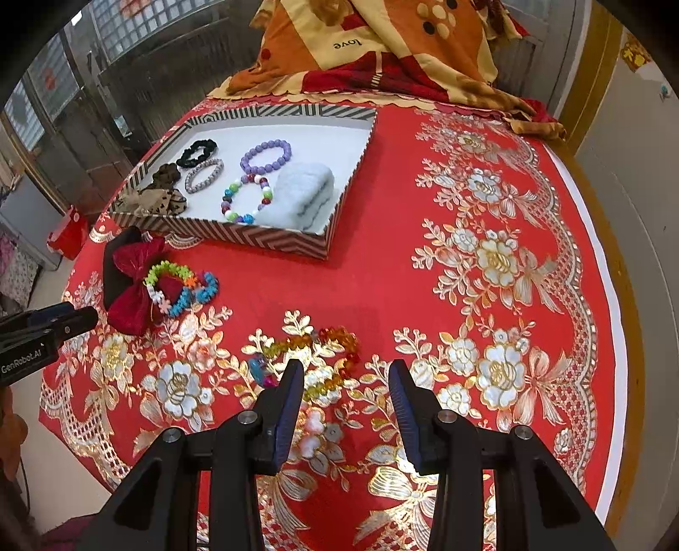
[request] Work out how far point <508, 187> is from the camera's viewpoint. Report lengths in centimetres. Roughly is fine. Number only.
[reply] 26
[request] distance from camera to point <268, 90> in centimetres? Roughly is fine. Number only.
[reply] 38
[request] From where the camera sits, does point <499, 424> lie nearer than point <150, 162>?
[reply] yes
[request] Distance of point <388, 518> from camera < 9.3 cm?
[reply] no
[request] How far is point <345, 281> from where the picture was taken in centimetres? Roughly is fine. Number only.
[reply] 21
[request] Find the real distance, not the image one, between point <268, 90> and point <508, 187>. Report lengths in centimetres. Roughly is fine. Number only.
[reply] 47
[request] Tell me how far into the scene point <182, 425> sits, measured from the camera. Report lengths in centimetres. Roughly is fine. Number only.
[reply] 17
